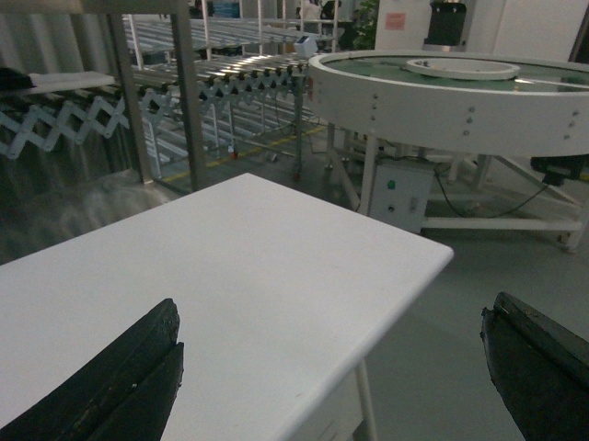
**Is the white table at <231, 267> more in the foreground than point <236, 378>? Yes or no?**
no

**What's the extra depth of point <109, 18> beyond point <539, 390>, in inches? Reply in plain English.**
The additional distance from the camera to point <109, 18>, beyond point <539, 390>, is 39.3 in.

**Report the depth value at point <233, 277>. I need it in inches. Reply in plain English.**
From the lens, point <233, 277> is about 20.9 in away.

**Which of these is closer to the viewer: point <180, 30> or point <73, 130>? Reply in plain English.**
Between point <73, 130> and point <180, 30>, the nearer to the camera turns out to be point <180, 30>.

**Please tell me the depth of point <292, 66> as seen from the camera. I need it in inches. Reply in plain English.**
The depth of point <292, 66> is 92.4 in.

